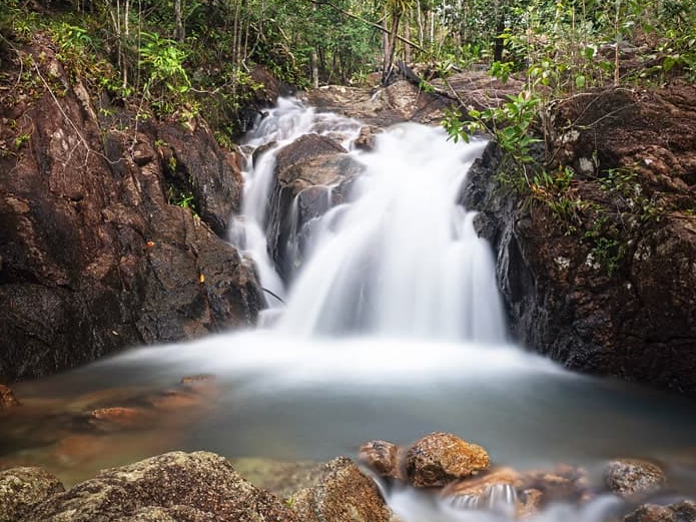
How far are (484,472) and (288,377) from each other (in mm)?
2901

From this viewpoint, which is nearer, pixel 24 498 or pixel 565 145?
pixel 24 498

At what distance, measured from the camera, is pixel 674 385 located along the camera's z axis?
4.62 m

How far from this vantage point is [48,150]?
605cm

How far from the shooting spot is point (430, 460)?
341 cm

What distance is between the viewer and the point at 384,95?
14986 millimetres

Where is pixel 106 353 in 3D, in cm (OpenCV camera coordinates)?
(-287, 110, 605)

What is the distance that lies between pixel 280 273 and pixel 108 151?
3189 mm

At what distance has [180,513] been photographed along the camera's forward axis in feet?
6.58

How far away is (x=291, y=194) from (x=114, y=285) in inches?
144

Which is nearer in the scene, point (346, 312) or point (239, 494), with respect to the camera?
point (239, 494)

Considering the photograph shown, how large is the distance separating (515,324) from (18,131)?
256 inches

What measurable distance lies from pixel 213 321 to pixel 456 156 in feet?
19.4

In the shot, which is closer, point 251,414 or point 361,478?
point 361,478

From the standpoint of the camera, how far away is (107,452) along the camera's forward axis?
3810mm

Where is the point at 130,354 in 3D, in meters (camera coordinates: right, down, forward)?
(-2.64, 1.14, 6.18)

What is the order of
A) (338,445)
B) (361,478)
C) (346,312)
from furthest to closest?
(346,312) → (338,445) → (361,478)

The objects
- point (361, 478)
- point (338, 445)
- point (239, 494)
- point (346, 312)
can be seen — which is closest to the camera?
point (239, 494)

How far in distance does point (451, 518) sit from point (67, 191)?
5.59 metres

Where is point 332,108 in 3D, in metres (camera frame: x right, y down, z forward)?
(-0.40, -4.25, 13.80)

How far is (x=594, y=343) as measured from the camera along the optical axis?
525cm

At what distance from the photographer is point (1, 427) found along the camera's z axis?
4144 mm

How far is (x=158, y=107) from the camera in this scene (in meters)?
8.19
